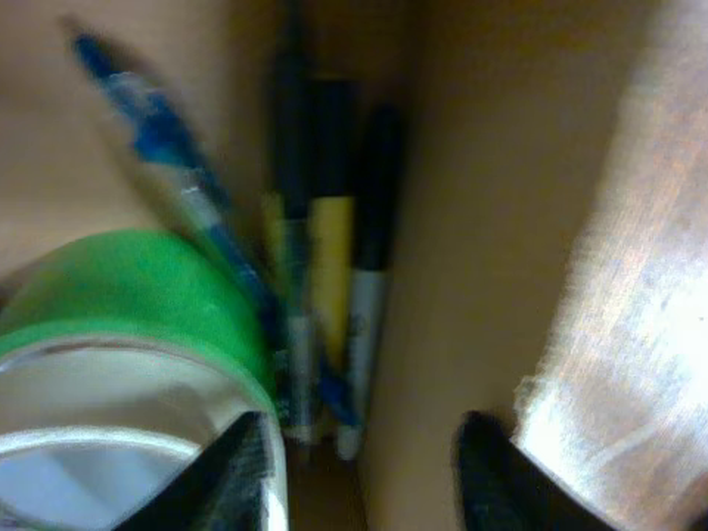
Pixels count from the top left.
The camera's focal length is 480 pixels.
**What left/right and up/down correction puts the black cap @ (381,162) dead ahead of the jaws? Answer in a sentence.**
Relative to where the gripper currently aims, the black cap @ (381,162) lies 0.004 metres right and 0.036 metres up.

**How far into the scene is the black cap @ (381,162), counting from the camera? Answer in a sentence.**
The estimated depth of the black cap @ (381,162) from the camera is 0.149 metres.

